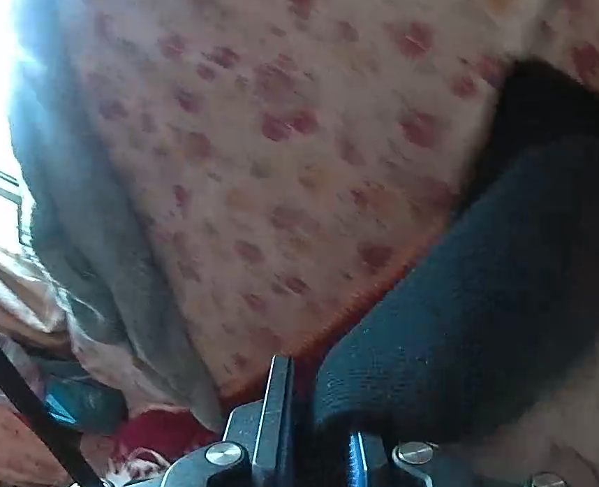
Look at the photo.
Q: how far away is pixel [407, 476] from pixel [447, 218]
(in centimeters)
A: roughly 26.1 cm
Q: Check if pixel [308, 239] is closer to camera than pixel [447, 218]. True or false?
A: false
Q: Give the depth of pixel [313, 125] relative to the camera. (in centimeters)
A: roughly 33.8 cm
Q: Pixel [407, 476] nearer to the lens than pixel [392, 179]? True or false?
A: true
